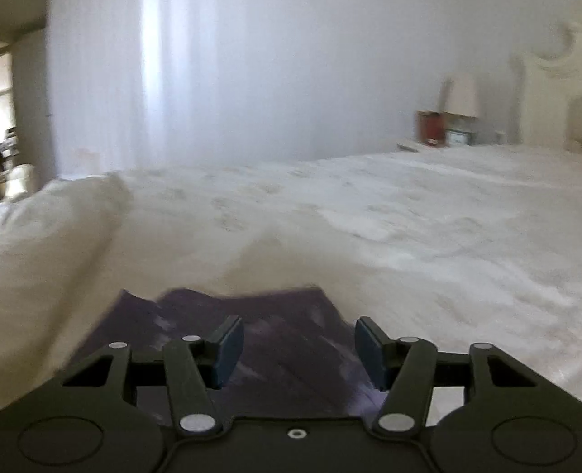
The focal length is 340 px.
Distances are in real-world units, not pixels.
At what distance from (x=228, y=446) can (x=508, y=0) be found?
6.198 ft

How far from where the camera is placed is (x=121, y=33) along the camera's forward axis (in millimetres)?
1293

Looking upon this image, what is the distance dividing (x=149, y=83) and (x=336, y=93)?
91.3 centimetres

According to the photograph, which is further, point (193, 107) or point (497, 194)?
point (193, 107)

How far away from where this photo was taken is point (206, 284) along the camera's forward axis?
404mm

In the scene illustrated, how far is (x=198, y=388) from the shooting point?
0.224 ft

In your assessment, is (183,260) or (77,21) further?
(77,21)

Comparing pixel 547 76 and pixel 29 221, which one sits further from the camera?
pixel 547 76

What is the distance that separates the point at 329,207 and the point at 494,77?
142.2 centimetres

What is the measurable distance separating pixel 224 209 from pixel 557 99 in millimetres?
1353

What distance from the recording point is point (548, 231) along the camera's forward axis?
0.49m

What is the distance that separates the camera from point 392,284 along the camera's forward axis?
390 mm

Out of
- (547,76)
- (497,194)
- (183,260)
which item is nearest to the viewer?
(183,260)

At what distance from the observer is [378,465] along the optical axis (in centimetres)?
4.6

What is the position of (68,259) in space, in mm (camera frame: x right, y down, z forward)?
(-315, 28, 401)

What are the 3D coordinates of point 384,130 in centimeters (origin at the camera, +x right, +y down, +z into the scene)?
(48.9, -56.1, 166.3)

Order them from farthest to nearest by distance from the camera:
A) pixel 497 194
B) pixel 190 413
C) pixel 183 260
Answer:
pixel 497 194, pixel 183 260, pixel 190 413

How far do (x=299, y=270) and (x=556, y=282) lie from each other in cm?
36.4

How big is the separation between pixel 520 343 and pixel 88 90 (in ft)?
6.51

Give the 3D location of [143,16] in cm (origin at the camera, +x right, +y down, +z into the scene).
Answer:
(-71.2, -106.1, 124.8)

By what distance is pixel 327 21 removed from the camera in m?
1.40

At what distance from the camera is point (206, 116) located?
59.02 inches

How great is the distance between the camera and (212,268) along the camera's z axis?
0.44 m
